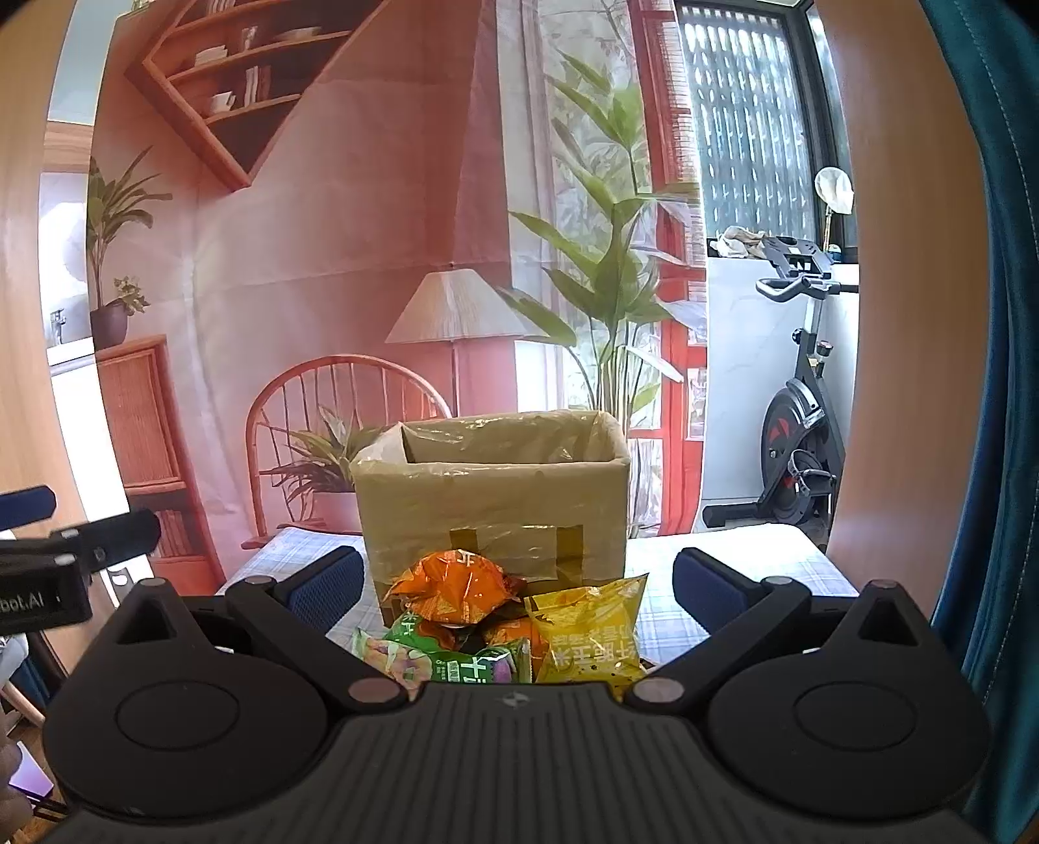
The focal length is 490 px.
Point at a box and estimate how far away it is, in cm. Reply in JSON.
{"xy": [494, 513], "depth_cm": 49.4}
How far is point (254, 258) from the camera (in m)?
0.718
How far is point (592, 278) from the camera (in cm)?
82.3
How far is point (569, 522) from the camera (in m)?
0.494
